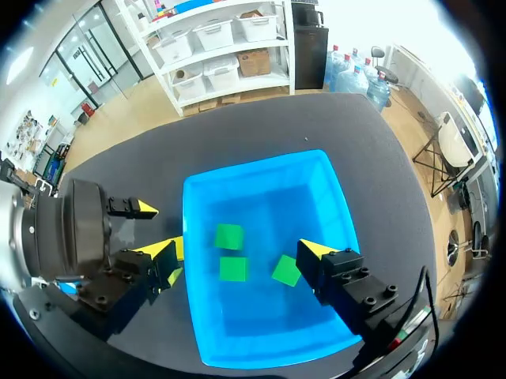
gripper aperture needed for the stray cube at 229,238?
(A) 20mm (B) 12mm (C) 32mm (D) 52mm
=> C
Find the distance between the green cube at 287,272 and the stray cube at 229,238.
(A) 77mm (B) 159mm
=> A
